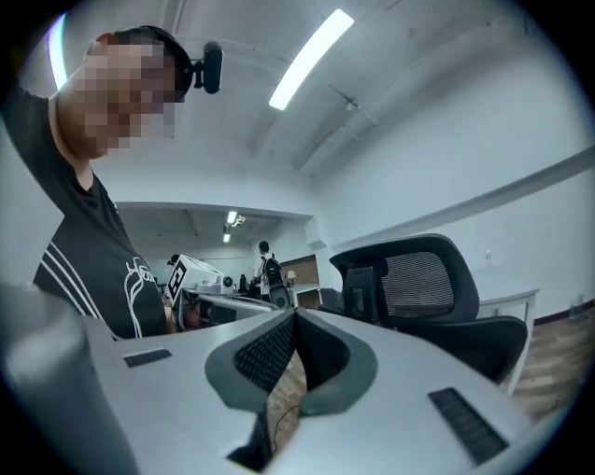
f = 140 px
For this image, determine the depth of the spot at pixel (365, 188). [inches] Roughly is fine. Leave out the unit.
72

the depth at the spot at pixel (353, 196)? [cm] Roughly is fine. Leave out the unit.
200

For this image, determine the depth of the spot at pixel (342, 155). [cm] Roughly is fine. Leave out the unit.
212

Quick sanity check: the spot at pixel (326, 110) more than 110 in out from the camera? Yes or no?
no

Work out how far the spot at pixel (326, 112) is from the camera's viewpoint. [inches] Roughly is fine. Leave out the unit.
64

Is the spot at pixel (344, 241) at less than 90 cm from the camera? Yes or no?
no

